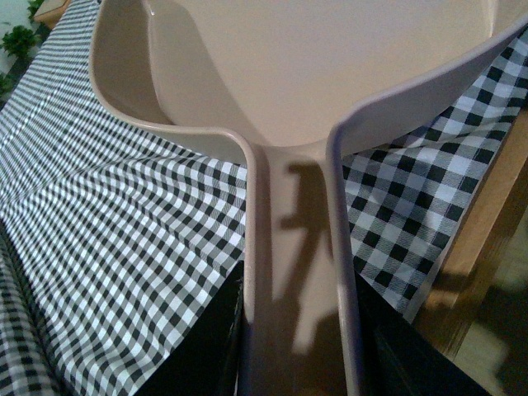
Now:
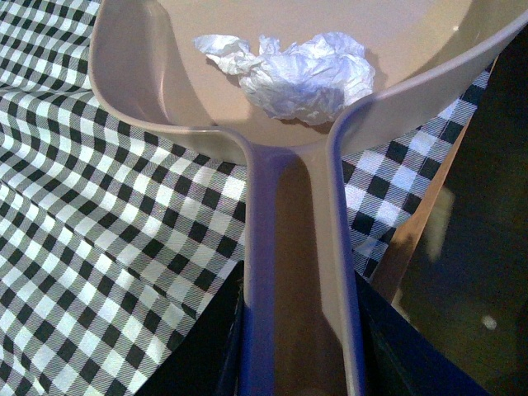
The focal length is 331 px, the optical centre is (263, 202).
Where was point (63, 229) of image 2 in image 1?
[189, 252]
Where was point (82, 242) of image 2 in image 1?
[201, 260]
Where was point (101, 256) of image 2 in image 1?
[213, 270]
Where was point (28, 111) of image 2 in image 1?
[173, 172]
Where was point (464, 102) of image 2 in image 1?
[479, 163]
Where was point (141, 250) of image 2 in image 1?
hidden
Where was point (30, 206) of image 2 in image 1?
[169, 235]
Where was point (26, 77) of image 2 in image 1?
[171, 148]
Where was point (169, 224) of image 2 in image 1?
hidden
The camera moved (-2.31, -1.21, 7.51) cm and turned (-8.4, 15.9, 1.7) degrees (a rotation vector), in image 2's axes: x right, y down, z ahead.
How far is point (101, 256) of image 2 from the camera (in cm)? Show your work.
Same point in image 1: (213, 270)
Lens distortion: small
Corrected for the turn = (213, 270) rotated by (8.4, -15.9, -1.7) degrees = (116, 227)
Parallax in y = 227 − 256 = -29 px
Pixels from centre = 227 − 202 = 25 px
Depth = (focal length × move down − pixels from centre × move ahead) ÷ parallax = (331 × (-1.21) − 25 × 7.51) ÷ (-29) = (-400.51 − 187.75) ÷ (-29) = -588.26 ÷ (-29) = 20.3 cm
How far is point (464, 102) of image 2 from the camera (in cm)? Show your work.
Same point in image 1: (479, 163)
Lens distortion: small
Corrected for the turn = (479, 163) rotated by (8.4, -15.9, -1.7) degrees = (368, 116)
Parallax in x = 368 − 464 = -96 px
Pixels from centre = 368 − 263 = 105 px
Depth = (focal length × move right − pixels from centre × move ahead) ÷ parallax = (331 × (-2.31) − 105 × 7.51) ÷ (-96) = (-764.61 − 788.55) ÷ (-96) = -1553.16 ÷ (-96) = 16.2 cm
